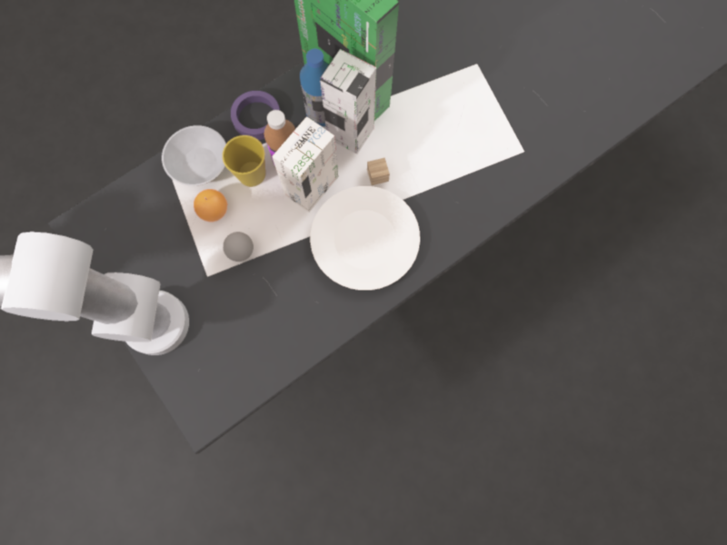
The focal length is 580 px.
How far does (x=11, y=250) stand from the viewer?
5.912 feet

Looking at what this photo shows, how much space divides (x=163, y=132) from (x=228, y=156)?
0.930 metres

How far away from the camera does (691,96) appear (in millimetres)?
1946

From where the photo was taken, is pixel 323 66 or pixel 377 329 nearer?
pixel 323 66

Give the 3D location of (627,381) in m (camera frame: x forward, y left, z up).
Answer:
(1.703, -0.775, -0.321)

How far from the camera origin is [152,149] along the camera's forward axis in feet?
6.206

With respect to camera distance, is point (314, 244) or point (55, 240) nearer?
point (55, 240)

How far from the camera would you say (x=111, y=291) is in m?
0.839

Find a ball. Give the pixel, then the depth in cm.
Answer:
[238,246], 106.8 cm

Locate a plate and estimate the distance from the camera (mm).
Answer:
[364, 238], 1127 mm

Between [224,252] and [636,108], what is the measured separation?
2.916ft

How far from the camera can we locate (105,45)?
1.991 meters

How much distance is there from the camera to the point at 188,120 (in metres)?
1.919

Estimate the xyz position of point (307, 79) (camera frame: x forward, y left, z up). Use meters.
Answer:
(1.053, 0.101, 0.350)

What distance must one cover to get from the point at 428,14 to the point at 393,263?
22.53 inches

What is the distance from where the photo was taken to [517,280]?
1781 mm

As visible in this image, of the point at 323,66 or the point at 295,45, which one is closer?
the point at 323,66

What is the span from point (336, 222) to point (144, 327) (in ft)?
1.341

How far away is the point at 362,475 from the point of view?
5.362ft
